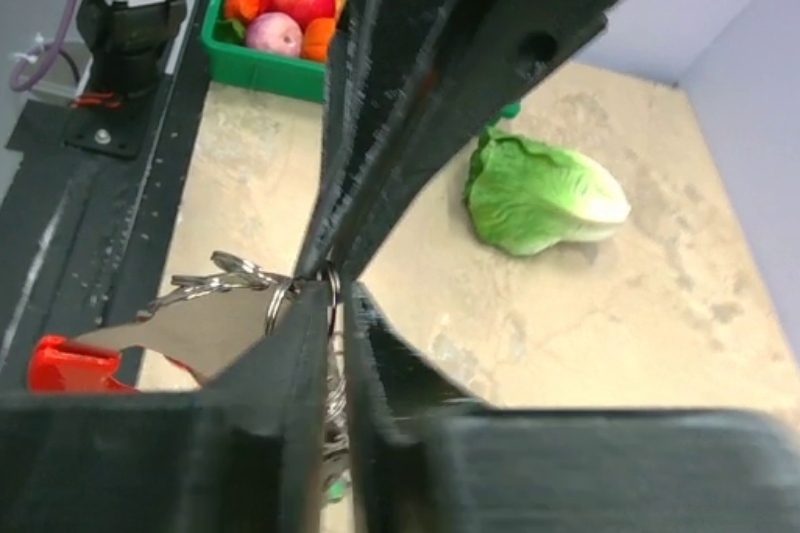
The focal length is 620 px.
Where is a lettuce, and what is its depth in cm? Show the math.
Position in the image: (534, 195)
Edges: (467, 179), (620, 225)
Apparent size = √((620 − 467)² + (225 − 179)²) = 160 px
Real size ≈ 16.8 cm
Distance from the camera = focal length × real size / apparent size = 620 × 16.8 / 160 = 65.1 cm
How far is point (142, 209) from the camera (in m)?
0.58
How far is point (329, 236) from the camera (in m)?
0.15
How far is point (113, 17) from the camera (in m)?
0.53
